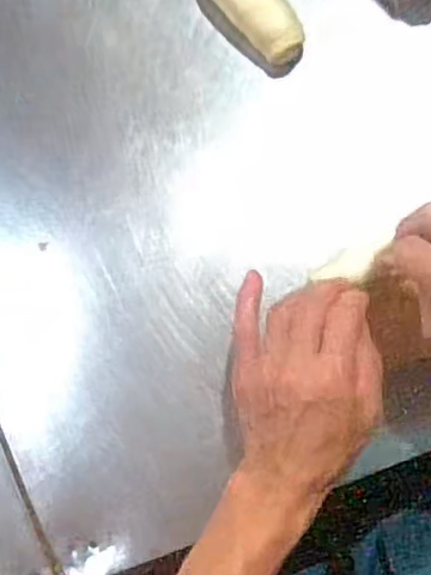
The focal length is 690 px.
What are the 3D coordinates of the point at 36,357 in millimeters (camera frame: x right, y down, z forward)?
(-138, 56, 536)

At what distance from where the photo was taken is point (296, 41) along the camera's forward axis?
0.503m

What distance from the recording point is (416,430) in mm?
455

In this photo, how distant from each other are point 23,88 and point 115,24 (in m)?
0.084

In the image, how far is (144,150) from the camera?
1.764 feet

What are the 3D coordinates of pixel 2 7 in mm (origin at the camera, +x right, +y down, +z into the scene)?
(-159, -206, 571)

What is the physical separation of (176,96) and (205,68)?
2.9cm

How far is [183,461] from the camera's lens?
1.646 ft

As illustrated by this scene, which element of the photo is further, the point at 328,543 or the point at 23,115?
the point at 23,115

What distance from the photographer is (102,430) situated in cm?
52.3

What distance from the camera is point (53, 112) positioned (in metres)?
0.556

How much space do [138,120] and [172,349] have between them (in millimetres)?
172

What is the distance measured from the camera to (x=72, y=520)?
1.687ft

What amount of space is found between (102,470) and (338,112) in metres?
0.316

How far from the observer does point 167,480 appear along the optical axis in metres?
0.505

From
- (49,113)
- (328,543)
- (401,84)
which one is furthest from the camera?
(49,113)

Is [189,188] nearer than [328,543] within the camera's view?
No

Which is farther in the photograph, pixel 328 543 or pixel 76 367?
pixel 76 367

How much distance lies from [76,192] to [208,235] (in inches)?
4.25

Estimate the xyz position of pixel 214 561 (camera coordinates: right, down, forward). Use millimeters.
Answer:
(-1, 158, 378)

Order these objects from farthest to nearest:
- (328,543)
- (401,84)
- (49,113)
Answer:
1. (49,113)
2. (401,84)
3. (328,543)

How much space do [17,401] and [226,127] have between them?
10.26 inches

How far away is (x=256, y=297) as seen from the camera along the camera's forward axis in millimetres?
428
